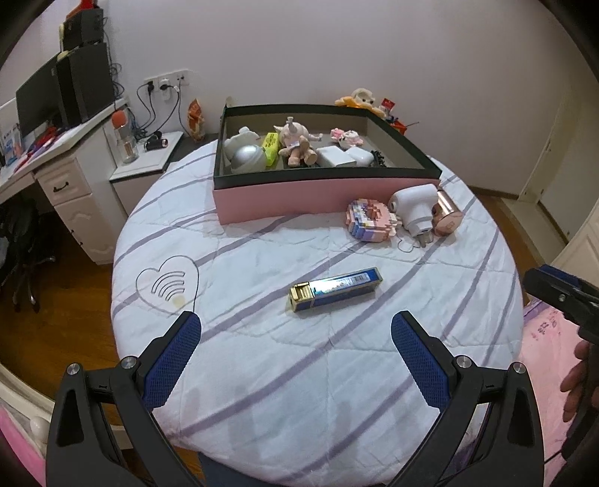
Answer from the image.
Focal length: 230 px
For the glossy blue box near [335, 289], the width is 2.1 cm.
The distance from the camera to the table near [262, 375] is 14.7 cm.
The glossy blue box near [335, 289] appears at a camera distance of 18.1 cm.
